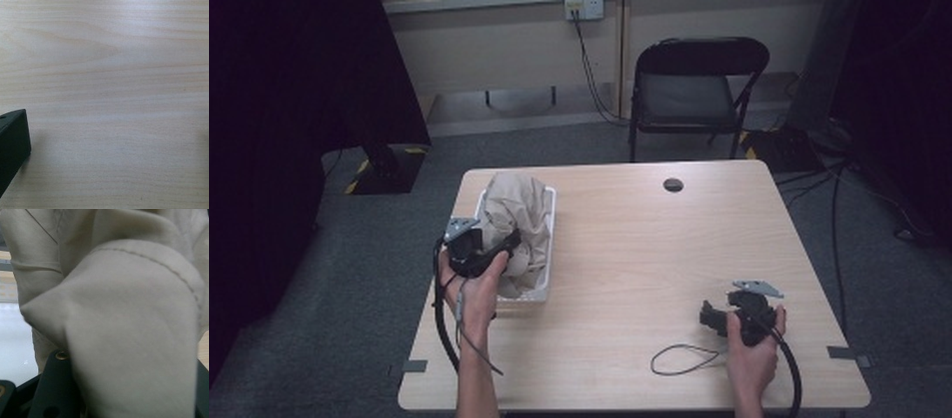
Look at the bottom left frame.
Of the beige cloth at (125,317) and point (3,323), the lower depth value goes to the beige cloth at (125,317).
From the camera's viewpoint, the farther of point (57,404) and point (4,367) is point (4,367).
The distance of point (3,323) from the beige cloth at (125,317) is about 27.5 centimeters.
Point (4,404) is at a depth of 6.1 centimeters.
As for point (9,341) and point (160,356), the farther away is point (9,341).
The distance from the camera to point (31,363) is 25.4 centimeters.
